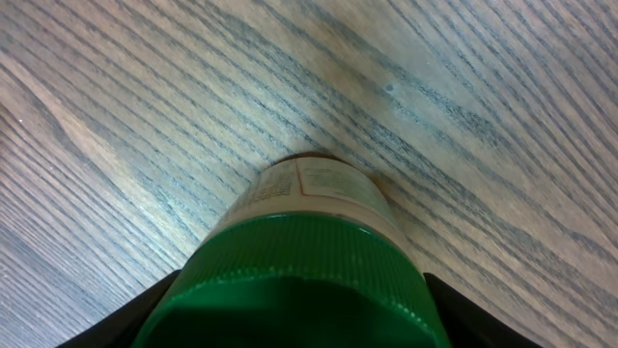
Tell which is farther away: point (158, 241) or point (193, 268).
point (158, 241)
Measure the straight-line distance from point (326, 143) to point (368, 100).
24mm
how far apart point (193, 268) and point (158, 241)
95mm
